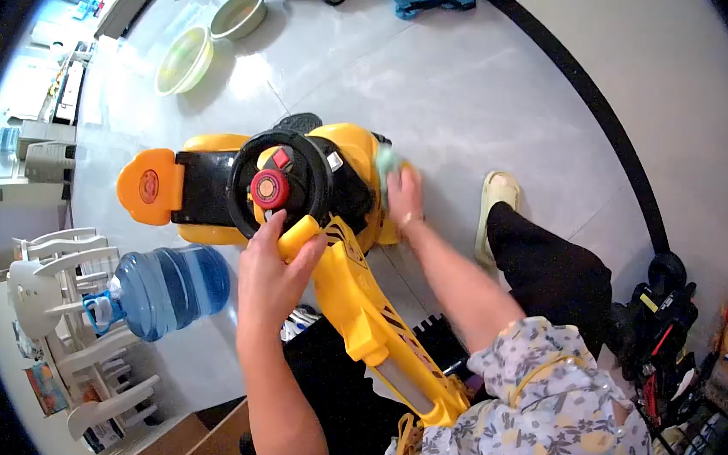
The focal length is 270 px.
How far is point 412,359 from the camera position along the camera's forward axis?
10.26 inches

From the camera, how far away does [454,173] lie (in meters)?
0.651

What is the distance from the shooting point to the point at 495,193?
58.2 cm

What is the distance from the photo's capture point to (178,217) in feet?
1.775

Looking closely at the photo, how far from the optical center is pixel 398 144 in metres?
0.688

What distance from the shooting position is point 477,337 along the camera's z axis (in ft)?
0.947

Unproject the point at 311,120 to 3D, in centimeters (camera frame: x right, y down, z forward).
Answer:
(-14.5, -29.0, 66.7)

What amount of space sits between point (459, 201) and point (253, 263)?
1.826ft

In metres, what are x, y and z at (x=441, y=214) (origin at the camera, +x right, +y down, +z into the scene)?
(0.201, -0.034, 0.666)

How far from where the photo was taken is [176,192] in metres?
0.526

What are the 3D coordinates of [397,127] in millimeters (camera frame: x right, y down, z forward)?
(88, -276, 685)

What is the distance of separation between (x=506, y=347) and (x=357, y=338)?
15.8 cm

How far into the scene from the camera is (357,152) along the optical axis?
19.70 inches

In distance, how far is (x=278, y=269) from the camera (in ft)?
0.790
